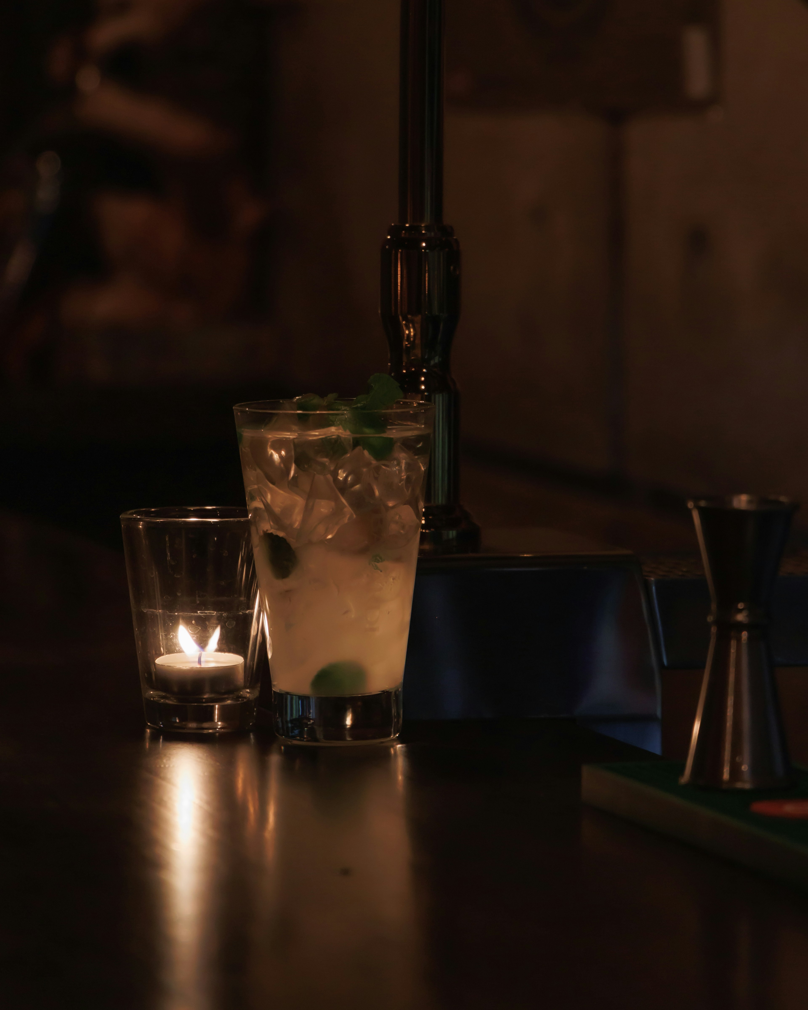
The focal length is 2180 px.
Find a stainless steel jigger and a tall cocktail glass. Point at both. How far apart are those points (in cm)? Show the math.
Stainless steel jigger: at (739, 646), depth ≈ 83.2 cm
Tall cocktail glass: at (334, 558), depth ≈ 91.5 cm
Gap in the image plane ≈ 16.0 cm
Depth gap = 91.5 - 83.2 = 8.3 cm
Straight-line distance = sqrt(gap in the image plane^2 + depth gap^2) = sqrt(16.0^2 + 8.3^2) = 18.0 cm
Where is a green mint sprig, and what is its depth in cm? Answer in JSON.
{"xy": [360, 413], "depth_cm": 90.9}
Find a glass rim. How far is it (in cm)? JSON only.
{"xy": [326, 410], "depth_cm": 91.6}
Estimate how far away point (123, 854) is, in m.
0.798
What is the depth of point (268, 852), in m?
0.801
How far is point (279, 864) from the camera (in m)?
0.788
